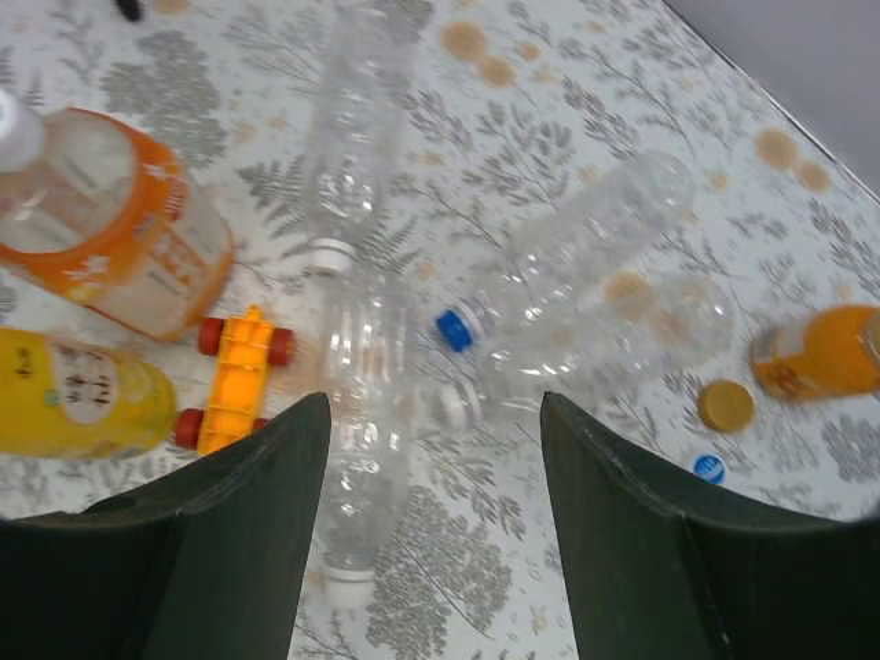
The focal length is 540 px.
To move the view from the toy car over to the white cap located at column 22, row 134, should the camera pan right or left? Left.
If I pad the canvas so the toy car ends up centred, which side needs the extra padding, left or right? Left.
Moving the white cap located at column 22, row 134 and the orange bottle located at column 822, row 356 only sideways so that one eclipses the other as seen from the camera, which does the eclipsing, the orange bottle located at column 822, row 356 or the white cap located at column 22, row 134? The white cap.
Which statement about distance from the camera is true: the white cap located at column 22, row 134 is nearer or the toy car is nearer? The white cap is nearer.
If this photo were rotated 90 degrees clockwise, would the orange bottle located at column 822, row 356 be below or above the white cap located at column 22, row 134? Below.
